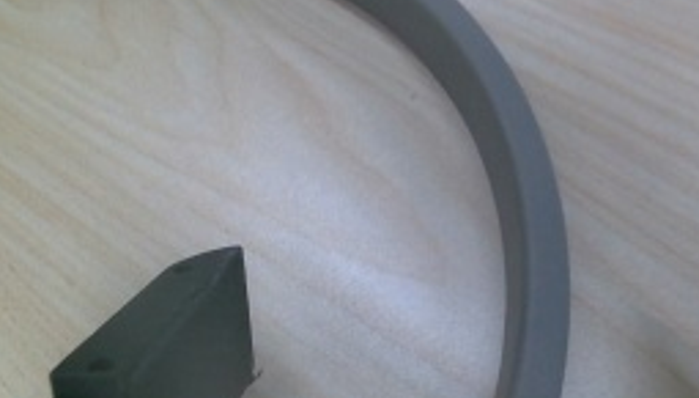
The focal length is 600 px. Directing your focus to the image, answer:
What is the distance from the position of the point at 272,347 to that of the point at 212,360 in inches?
1.33

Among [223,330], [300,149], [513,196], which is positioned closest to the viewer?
[223,330]

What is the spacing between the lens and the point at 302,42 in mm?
151

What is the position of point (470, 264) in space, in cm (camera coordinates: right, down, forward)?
(2.4, 1.3, 11.6)

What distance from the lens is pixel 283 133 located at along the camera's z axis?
13.7cm

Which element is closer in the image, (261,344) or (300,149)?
(261,344)

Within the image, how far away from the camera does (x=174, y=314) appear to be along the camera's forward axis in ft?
0.239

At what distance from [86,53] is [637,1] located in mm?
138

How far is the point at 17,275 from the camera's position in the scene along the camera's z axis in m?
0.125

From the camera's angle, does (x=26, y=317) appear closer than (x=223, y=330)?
No

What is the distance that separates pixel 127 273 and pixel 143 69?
2.09 inches

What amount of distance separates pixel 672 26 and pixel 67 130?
5.78 inches

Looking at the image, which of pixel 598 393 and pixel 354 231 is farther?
pixel 354 231

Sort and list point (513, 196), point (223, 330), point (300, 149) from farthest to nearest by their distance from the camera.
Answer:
point (300, 149) > point (513, 196) > point (223, 330)

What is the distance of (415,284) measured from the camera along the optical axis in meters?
0.115

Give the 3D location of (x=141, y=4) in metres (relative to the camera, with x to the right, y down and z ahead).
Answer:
(-0.052, -0.049, 0.163)

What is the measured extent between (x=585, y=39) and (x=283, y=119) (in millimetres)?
76

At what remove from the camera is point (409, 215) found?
123 millimetres

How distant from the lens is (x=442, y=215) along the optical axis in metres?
0.122

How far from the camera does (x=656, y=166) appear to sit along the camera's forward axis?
12.4 centimetres

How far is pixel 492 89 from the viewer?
122mm

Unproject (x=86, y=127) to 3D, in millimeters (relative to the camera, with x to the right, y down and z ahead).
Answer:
(-58, -16, 143)

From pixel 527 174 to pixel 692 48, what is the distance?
0.067 metres
